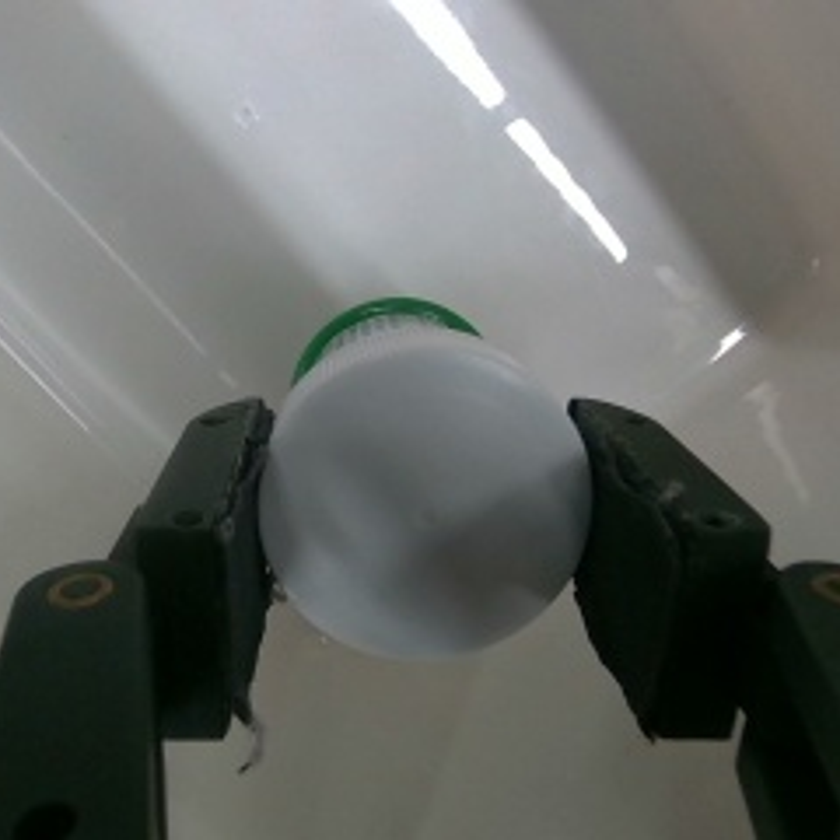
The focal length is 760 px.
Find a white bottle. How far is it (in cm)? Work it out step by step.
Position in the image: (421, 516)
Endpoints: (264, 473), (588, 500)
Apparent size = √((588 - 264)² + (500 - 473)²) = 325 px
Real size ≈ 3.9 cm
Depth = focal length × real size / apparent size = 760 × 3.9 / 325 = 9.1 cm
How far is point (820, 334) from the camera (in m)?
0.154
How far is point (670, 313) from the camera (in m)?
0.166
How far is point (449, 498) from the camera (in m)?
0.088
